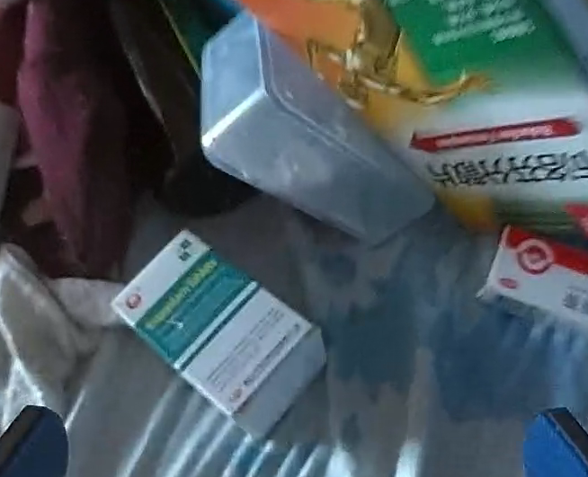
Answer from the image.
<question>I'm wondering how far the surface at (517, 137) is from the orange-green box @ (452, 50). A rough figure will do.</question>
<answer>Somewhere around 3 cm.</answer>
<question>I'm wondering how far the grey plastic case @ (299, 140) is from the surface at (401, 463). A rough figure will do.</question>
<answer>Somewhere around 9 cm.</answer>
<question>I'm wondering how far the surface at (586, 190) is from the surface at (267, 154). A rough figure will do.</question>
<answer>Somewhere around 9 cm.</answer>
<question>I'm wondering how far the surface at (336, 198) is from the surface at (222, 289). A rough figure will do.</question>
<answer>Somewhere around 4 cm.</answer>
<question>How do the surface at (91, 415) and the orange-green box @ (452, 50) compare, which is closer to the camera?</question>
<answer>The orange-green box @ (452, 50), it seems.</answer>
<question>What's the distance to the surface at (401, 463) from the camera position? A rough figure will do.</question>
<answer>The camera is 14 cm from the surface at (401, 463).</answer>
